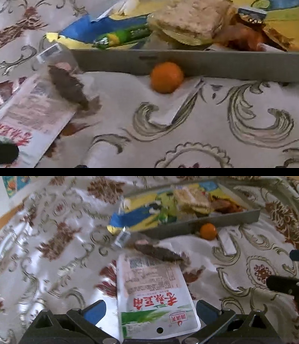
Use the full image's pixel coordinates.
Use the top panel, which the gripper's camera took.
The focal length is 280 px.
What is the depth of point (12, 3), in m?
0.562
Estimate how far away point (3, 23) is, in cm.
51.7
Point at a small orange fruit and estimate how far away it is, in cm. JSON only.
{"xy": [167, 77], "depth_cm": 28.1}
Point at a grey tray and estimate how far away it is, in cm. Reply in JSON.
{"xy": [200, 65], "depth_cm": 28.5}
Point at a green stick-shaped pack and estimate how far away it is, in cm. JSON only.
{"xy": [123, 37], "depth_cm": 33.8}
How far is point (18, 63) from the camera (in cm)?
37.1
